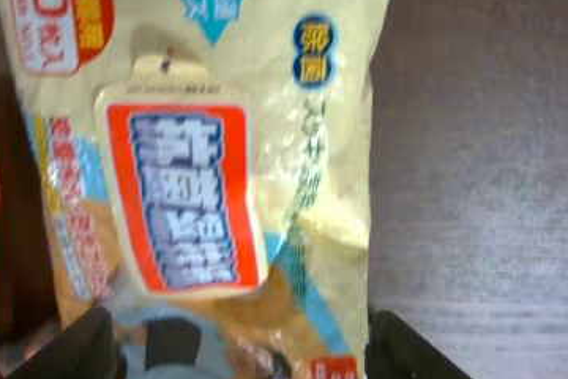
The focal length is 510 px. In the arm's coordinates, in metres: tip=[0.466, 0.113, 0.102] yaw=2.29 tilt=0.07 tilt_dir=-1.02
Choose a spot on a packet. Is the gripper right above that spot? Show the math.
Packet: pixel (210, 136)
Spot straight below the gripper: (253, 182)
Offset right in the image: about -0.013 m
Offset up in the image: about 0.014 m
Image right, in the arm's axes = (cos(yaw), sin(yaw)) = (cos(2.29), sin(2.29)) = (-0.659, 0.752)
Image up, in the arm's axes = (-sin(yaw), cos(yaw)) = (-0.752, -0.659)
Move = offset right * image right + offset up * image up = -0.013 * (-0.659, 0.752) + 0.014 * (-0.752, -0.659) = (-0.002, -0.019) m
New position = tip + move = (0.466, 0.113) + (-0.002, -0.019) = (0.464, 0.094) m
Length of the move = sqrt((-0.002)^2 + (-0.019)^2) = 0.019 m
Lined up (within 0.02 m)? 0.019 < 0.02, so yes
